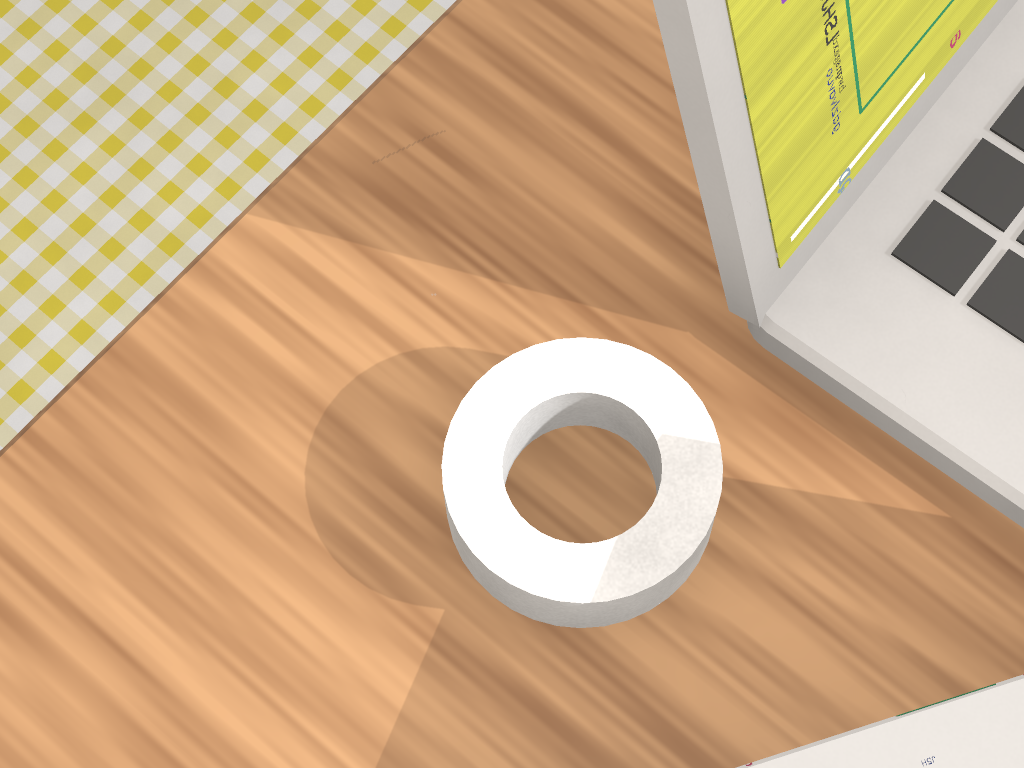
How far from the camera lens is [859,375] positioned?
40.3 cm

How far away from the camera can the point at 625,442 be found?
411mm

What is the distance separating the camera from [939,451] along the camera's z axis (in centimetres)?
39.9

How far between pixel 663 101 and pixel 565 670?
13.3 centimetres

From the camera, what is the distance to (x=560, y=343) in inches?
15.72

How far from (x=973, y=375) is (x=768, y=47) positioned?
91mm

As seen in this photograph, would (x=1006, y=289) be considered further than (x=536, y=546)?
Yes

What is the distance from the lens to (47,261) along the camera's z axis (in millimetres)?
1118

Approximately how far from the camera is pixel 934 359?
40.4cm

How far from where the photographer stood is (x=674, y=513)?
1.264 feet

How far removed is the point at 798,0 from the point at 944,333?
87 millimetres

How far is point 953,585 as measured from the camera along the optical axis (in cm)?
39.9

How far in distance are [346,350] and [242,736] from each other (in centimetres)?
8.6

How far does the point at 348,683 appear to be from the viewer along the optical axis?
1.289 ft

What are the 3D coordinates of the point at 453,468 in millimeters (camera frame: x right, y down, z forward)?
(-12, 17, 389)

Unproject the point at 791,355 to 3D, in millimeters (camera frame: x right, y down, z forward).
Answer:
(59, -6, 410)

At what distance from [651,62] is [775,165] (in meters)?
0.08

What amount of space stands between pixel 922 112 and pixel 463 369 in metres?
0.12

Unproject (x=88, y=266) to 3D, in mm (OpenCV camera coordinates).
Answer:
(-243, -67, 1116)
